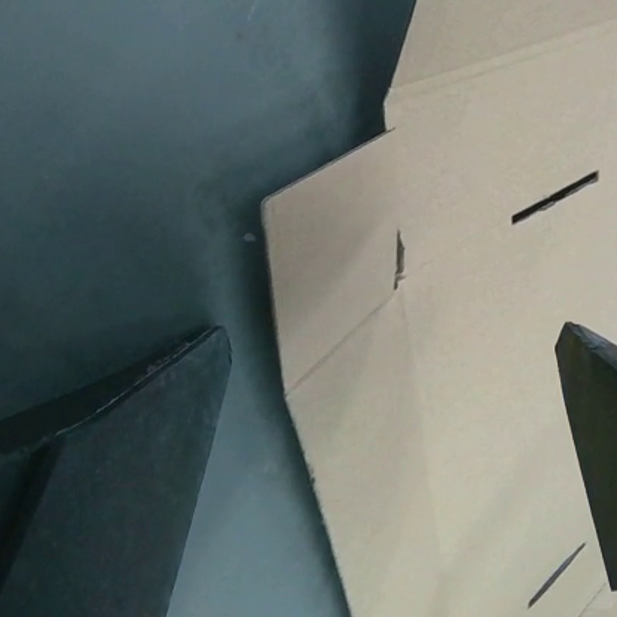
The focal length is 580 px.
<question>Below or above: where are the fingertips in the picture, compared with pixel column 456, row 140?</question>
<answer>Below.</answer>
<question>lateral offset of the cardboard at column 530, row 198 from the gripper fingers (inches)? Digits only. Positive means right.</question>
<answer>2.2</answer>
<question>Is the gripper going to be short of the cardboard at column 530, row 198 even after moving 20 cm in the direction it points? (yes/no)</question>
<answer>No.</answer>
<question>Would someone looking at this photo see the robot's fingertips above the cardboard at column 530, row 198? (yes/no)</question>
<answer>No.</answer>
